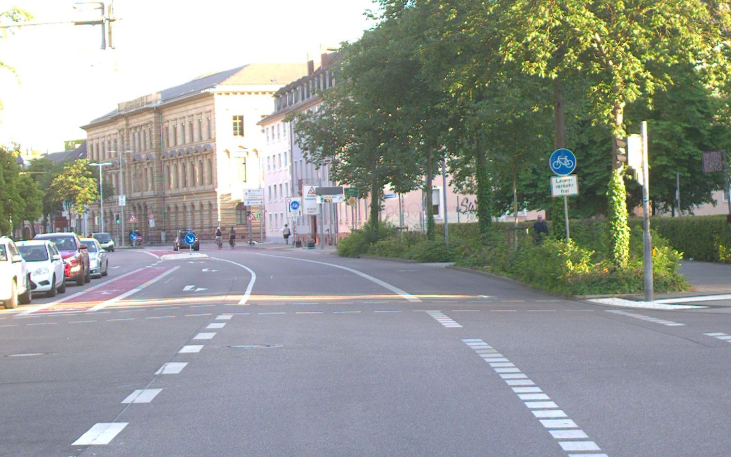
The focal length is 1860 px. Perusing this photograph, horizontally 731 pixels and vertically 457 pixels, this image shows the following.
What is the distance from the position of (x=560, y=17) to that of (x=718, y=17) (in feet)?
11.5

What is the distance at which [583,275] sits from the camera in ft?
129

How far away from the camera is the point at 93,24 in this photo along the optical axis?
115 feet

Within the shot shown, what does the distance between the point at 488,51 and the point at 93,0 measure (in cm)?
1175

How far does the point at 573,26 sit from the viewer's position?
3827cm

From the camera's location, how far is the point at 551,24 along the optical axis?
3445 centimetres

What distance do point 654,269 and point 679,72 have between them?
4.25 m

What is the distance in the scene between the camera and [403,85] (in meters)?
59.3

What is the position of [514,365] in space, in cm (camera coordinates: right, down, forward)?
(156, 142, 1950)

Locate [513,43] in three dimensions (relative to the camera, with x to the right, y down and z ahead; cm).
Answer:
(308, -381, 3867)

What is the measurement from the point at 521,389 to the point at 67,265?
110 ft

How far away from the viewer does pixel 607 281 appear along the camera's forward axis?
37028 mm

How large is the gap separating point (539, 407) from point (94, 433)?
3.75 m

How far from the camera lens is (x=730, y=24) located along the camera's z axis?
38047 millimetres

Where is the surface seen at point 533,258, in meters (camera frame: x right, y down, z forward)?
(4.48, 0.81, 49.39)

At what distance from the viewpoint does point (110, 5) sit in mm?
35059

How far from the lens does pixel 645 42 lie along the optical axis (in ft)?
119
